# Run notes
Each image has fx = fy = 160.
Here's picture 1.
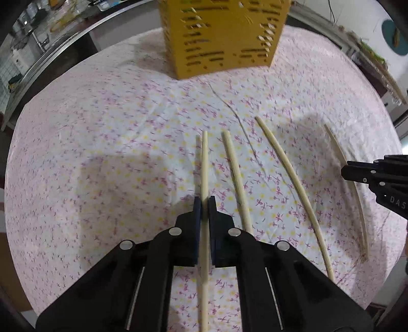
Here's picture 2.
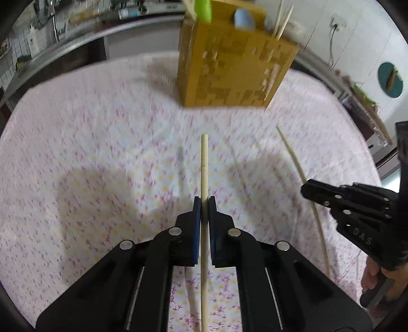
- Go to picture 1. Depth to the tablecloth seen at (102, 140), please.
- Its depth is about 5.9 in.
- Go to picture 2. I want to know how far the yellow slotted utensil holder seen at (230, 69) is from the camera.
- 7.0 in, roughly.
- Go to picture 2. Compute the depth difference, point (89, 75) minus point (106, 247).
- By about 4.5 in.
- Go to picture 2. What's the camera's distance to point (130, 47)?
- Roughly 26.2 in.
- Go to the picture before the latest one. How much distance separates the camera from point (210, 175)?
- Around 5.5 in.
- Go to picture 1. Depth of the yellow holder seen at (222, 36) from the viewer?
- Estimated at 5.1 in.
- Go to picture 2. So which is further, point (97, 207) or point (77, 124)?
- Point (77, 124), it's more distant.
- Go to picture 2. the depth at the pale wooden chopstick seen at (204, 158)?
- Roughly 5.5 in.
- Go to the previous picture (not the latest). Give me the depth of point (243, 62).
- Roughly 6.8 in.
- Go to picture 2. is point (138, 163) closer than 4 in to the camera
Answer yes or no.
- no
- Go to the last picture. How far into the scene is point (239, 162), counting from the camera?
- The depth is 7.6 in.
